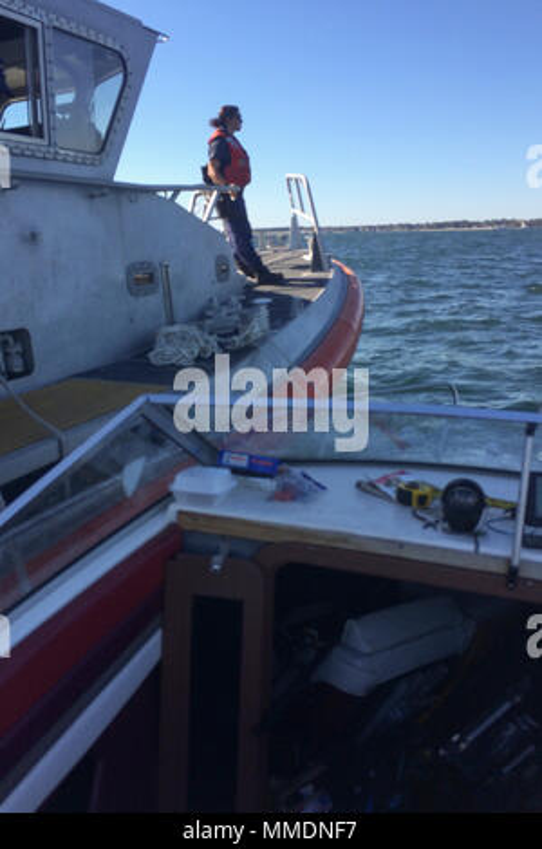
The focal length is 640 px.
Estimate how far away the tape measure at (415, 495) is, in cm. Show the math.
Edges: (395, 491), (438, 498)
Physical size ≈ 14.5 cm
Apparent size = sqrt((438 - 395)^2 + (498 - 491)^2) = 44 px
Distance from the camera = focal length * physical size / apparent size = 640 * 14.5 / 44 = 210.9 cm
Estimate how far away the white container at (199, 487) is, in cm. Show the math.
Edges: (172, 481), (236, 486)
Physical size ≈ 22.2 cm
Apparent size = sqrt((236 - 172)^2 + (486 - 481)^2) = 64 px
Distance from the camera = focal length * physical size / apparent size = 640 * 22.2 / 64 = 222.0 cm
